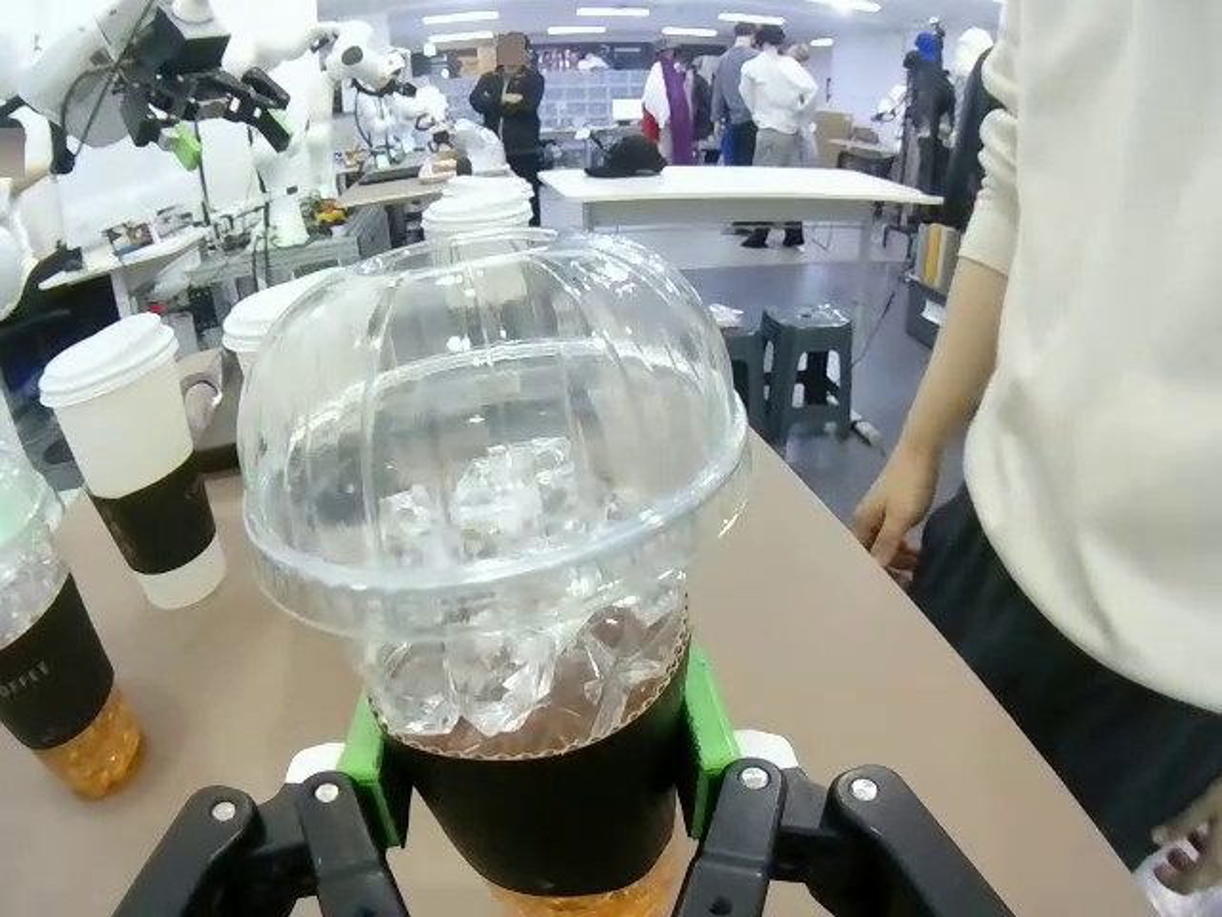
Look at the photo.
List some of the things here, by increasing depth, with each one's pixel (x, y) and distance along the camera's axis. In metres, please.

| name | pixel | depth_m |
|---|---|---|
| white paper coffee cup | [115, 396] | 0.291 |
| white paper coffee cup | [249, 321] | 0.316 |
| white table | [678, 193] | 1.770 |
| white table | [128, 272] | 1.890 |
| black cap | [634, 155] | 1.934 |
| dark gray plastic stool | [745, 346] | 2.206 |
| dark gray plastic stool | [800, 341] | 2.209 |

